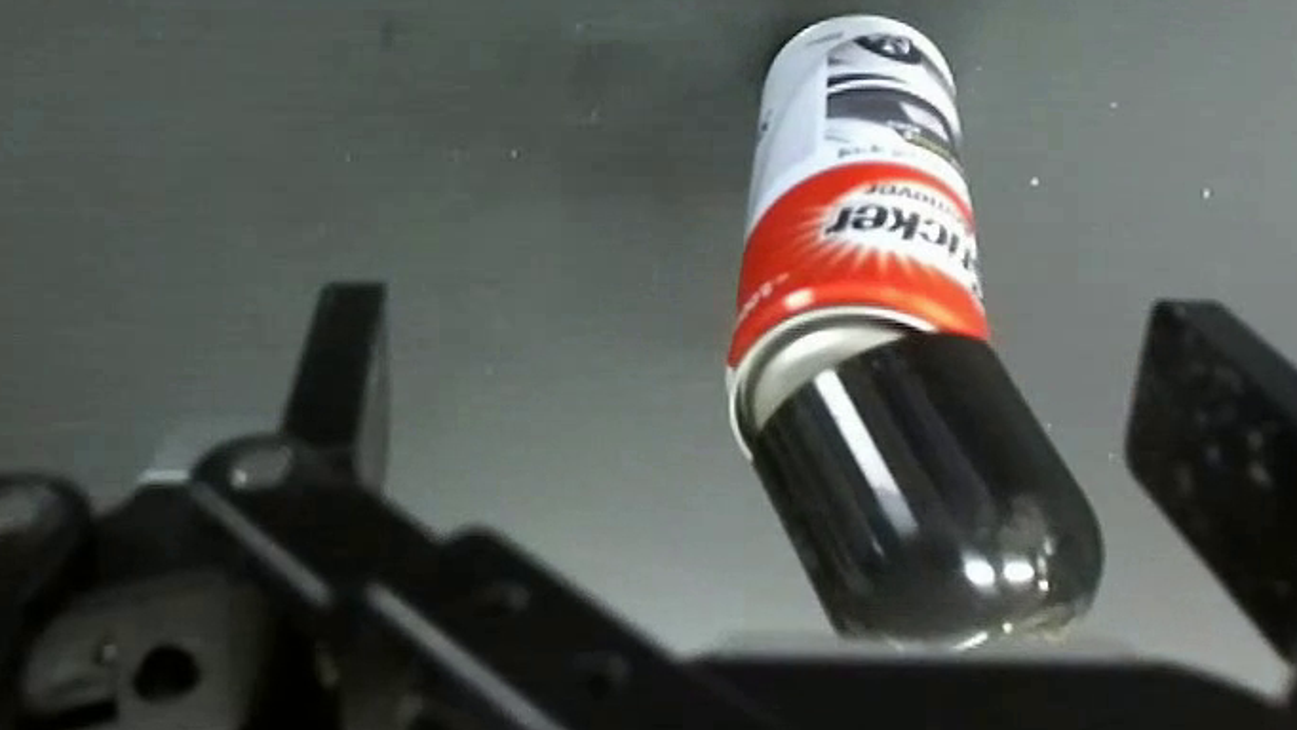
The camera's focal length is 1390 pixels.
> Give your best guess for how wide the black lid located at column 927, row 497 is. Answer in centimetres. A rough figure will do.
5 centimetres
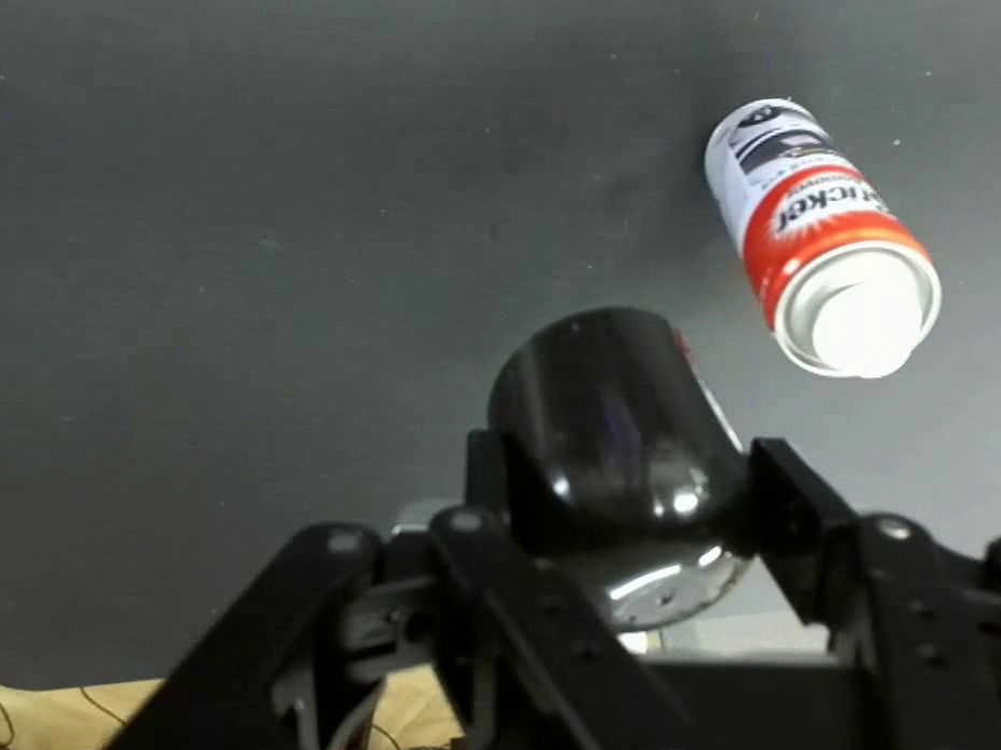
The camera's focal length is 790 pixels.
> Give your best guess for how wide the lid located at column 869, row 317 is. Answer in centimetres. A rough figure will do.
4 centimetres
